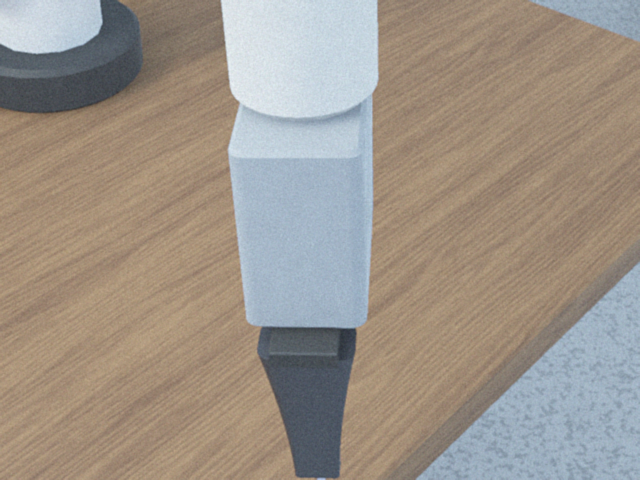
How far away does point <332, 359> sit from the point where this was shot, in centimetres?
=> 30.5
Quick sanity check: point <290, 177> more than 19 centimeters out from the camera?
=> yes
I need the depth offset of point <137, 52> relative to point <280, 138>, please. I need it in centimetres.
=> 50.5
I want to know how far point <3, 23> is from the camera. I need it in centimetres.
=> 74.9
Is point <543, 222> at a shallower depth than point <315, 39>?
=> no
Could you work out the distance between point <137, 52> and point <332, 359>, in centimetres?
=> 52.9
